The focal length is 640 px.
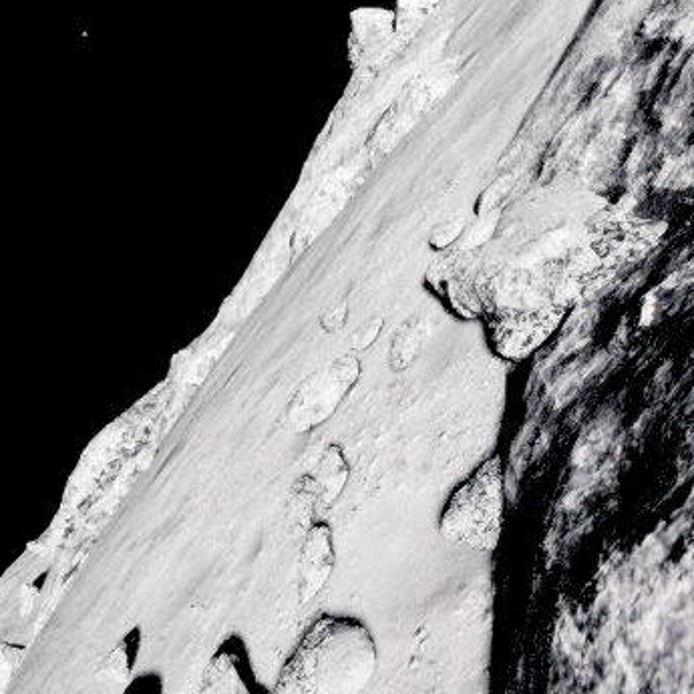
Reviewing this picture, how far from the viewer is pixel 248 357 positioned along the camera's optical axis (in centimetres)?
1278

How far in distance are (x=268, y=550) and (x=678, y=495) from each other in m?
4.98

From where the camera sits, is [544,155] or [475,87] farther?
[475,87]

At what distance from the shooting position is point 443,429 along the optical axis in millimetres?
6328

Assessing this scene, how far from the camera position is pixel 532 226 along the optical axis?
6464 millimetres

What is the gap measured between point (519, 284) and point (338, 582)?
3119 mm

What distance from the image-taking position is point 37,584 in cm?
7546

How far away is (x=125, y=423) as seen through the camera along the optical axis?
64.0ft

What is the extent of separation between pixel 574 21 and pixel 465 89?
90.2 inches

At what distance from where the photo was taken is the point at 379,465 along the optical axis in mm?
6697

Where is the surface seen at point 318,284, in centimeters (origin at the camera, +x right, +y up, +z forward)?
(-54, 114, 1144)

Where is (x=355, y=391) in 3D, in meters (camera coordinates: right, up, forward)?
(0.05, -0.50, 7.93)

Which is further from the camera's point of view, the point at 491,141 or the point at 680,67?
the point at 491,141

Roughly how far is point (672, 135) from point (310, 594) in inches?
194

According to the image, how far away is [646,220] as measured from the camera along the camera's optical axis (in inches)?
214

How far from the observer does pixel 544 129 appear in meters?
7.94

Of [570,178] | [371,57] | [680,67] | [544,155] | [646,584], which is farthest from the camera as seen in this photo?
[371,57]

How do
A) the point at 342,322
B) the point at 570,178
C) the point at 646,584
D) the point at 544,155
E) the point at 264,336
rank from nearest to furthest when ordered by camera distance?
the point at 646,584 → the point at 570,178 → the point at 544,155 → the point at 342,322 → the point at 264,336

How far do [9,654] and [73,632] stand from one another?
19654 mm

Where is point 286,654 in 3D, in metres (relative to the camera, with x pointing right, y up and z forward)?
(-0.58, -2.72, 5.99)

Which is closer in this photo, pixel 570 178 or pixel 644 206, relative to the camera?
pixel 644 206

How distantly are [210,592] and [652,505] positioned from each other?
577 cm

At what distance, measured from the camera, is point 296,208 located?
16678 millimetres
